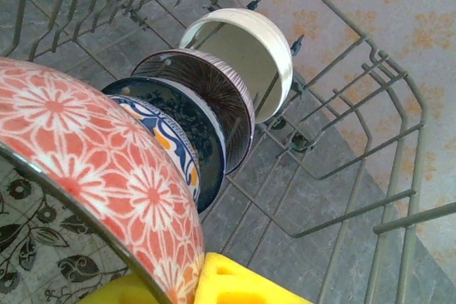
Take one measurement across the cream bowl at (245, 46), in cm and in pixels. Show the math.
Physical size ≈ 10.0 cm
Edges: (205, 15), (287, 94)
Size in the image = √((287 - 205)² + (94 - 15)²) = 114 px
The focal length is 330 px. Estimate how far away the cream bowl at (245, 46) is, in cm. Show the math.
Distance = focal length × physical size / size in the image = 330 × 10.0 / 114 = 28.9 cm
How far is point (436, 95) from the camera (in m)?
0.445
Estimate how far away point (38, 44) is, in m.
0.339
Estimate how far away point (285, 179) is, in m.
0.400
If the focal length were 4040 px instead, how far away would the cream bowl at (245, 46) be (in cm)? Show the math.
Distance = focal length × physical size / size in the image = 4040 × 10.0 / 114 = 354.4 cm
